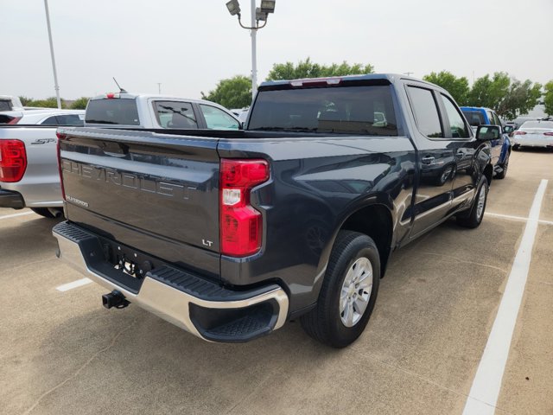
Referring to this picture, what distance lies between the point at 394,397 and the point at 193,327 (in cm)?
129

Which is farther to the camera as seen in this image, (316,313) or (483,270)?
(483,270)

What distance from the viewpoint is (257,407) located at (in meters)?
2.21

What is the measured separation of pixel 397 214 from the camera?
3.07 m

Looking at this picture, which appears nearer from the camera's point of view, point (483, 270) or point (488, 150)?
point (483, 270)

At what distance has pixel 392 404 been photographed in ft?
7.35

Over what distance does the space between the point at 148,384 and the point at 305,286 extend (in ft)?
3.85

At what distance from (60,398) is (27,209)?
18.3 ft

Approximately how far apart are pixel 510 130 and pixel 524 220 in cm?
367

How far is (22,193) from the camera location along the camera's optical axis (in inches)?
178

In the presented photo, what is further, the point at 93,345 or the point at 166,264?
the point at 93,345

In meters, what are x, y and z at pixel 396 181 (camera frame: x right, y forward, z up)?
(0.91, 2.95, 0.19)

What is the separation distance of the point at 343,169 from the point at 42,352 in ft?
7.95

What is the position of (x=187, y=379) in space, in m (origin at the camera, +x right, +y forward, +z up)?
(-0.56, 2.44, -1.08)

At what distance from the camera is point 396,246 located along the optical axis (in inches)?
130

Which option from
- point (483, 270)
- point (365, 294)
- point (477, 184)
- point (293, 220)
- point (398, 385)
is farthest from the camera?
point (477, 184)

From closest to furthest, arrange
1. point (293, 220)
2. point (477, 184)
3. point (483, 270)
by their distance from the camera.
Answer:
point (293, 220) → point (483, 270) → point (477, 184)

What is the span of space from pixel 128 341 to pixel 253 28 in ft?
37.0

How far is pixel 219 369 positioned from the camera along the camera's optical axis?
255 cm

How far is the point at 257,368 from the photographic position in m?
2.56

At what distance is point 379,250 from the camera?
3.18 meters

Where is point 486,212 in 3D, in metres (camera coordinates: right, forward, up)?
(3.73, 6.89, -0.08)

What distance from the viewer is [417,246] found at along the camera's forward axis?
16.3 ft
